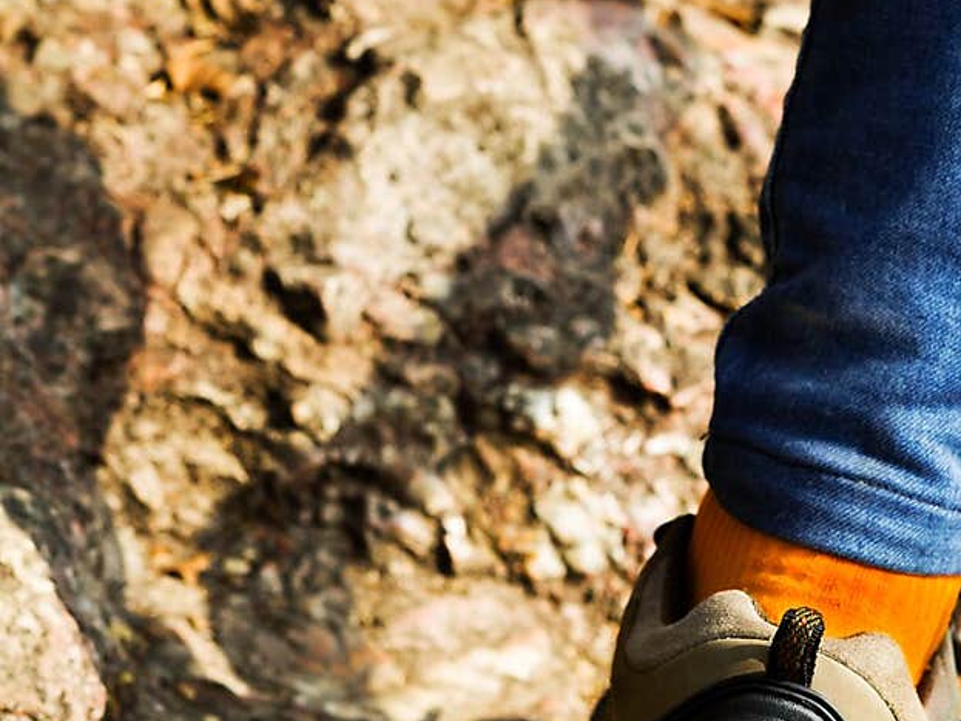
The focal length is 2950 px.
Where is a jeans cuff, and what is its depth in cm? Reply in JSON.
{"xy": [863, 513], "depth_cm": 80.5}
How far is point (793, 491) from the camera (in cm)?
81.1
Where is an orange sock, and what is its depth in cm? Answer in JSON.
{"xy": [819, 584], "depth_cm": 82.6}
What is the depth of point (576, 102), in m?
1.228
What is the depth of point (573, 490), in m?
1.148
